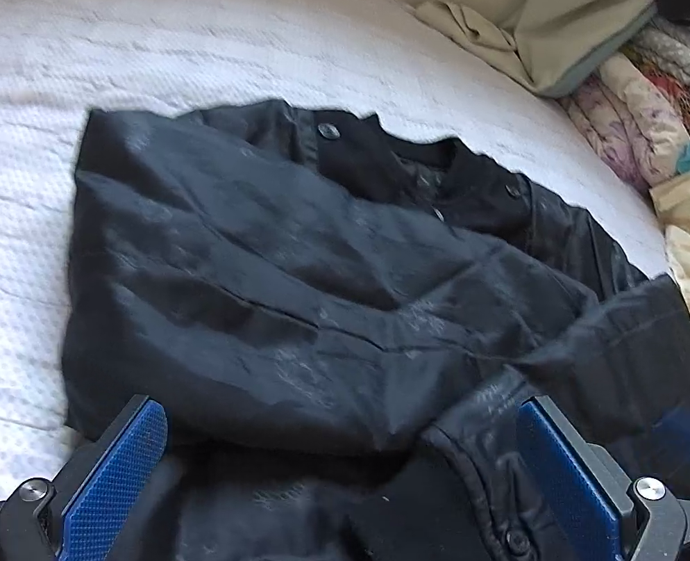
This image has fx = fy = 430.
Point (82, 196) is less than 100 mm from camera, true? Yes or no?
No.
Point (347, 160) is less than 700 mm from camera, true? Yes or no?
Yes.
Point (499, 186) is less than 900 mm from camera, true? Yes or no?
Yes.
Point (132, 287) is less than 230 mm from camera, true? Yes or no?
Yes.
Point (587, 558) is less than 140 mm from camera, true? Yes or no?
Yes.
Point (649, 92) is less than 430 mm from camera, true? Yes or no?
No.
